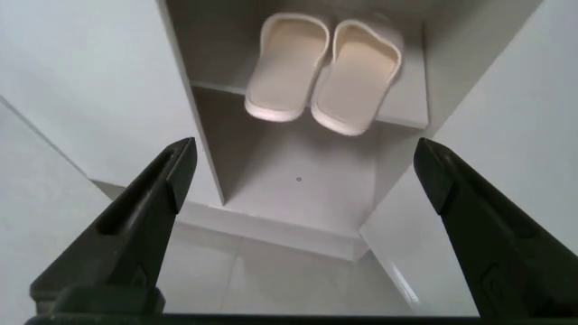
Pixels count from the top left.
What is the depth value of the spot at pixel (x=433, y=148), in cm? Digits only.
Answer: 11.3
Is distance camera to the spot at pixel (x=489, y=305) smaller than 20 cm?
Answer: Yep.
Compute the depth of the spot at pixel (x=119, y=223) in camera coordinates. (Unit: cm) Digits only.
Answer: 8.1
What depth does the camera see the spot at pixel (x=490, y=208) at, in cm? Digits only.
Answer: 8.3
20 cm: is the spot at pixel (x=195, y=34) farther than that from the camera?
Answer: Yep.
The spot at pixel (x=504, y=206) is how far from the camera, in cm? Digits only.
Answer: 8.2
